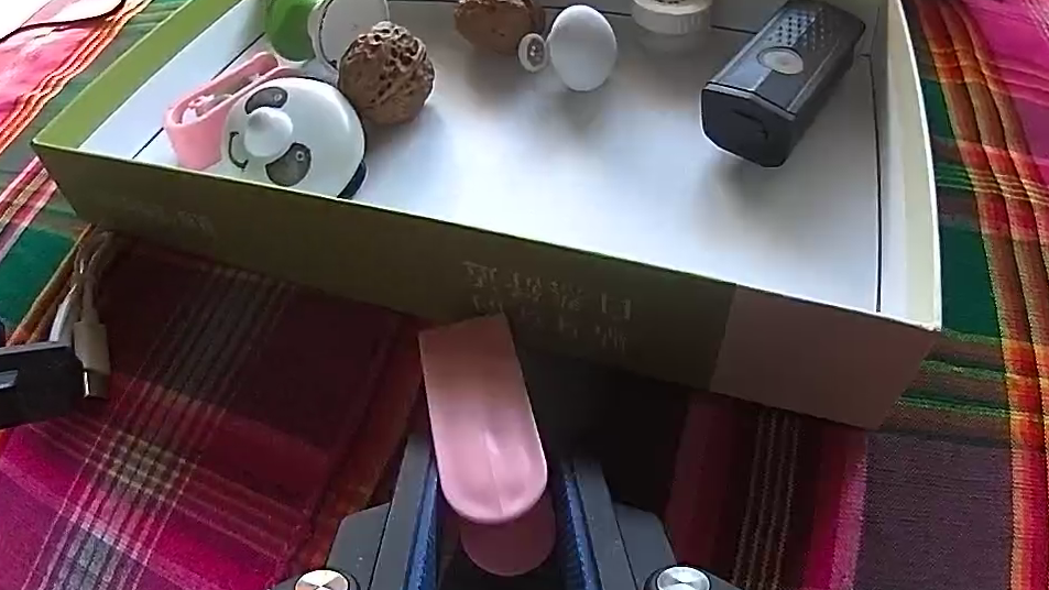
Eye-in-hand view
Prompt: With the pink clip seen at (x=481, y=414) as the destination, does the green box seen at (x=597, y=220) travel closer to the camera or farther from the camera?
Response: Closer.

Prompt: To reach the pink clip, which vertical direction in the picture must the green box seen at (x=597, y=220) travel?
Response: Down.

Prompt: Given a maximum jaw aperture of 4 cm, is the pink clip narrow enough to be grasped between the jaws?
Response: Yes.

